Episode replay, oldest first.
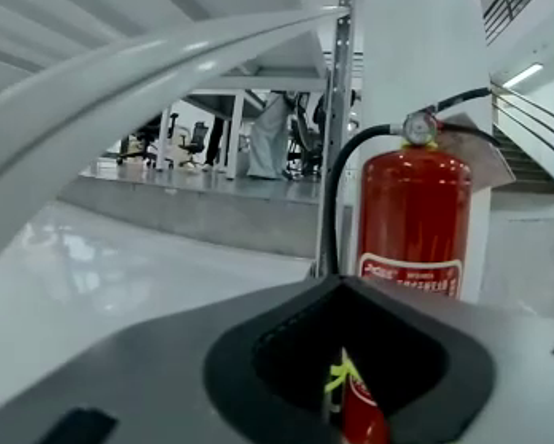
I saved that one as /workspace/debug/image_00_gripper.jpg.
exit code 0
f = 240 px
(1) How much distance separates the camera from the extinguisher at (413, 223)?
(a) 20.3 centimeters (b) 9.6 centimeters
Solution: a
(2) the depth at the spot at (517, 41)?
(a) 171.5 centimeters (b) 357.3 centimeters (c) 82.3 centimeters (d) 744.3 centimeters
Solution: a
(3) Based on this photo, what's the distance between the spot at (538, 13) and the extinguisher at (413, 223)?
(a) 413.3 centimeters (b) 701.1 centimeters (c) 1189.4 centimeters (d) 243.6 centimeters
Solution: a
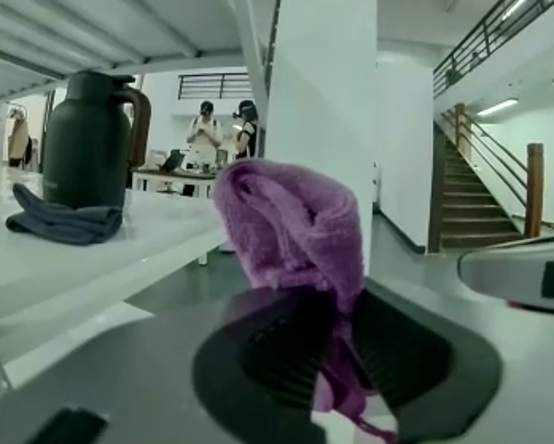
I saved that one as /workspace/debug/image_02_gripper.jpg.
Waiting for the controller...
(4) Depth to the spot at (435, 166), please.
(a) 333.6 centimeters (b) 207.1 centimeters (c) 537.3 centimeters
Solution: b
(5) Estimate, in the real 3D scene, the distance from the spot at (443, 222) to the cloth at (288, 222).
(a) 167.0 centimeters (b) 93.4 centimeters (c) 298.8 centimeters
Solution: c
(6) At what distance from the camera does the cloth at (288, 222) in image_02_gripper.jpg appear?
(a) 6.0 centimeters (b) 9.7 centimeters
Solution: b
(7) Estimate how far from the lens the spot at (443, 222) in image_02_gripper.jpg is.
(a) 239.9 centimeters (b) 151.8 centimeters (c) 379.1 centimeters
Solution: a
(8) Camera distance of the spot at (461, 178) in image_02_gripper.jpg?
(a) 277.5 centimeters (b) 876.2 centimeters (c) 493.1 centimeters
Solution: a
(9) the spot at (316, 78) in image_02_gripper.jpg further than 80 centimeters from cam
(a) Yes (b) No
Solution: b
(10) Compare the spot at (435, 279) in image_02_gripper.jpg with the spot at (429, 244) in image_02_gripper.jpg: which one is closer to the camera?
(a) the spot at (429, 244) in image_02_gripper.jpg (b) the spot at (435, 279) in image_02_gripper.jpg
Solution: b
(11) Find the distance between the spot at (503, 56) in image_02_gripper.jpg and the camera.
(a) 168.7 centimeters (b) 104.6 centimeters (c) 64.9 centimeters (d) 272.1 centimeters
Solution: a
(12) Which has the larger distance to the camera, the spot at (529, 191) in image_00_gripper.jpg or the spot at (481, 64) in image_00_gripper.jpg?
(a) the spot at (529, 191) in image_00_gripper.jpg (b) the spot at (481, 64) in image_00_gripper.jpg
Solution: a
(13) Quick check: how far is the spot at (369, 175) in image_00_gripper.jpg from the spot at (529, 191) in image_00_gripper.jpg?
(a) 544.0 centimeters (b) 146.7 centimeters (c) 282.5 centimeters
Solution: c
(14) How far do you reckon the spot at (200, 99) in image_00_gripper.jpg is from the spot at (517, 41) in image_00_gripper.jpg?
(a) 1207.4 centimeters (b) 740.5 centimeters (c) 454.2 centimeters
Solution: c
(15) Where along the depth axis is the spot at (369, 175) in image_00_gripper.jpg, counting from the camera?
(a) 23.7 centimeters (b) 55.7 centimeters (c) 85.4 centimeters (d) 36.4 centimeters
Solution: a
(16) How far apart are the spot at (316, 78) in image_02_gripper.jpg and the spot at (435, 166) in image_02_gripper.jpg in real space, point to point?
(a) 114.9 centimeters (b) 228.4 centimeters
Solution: b
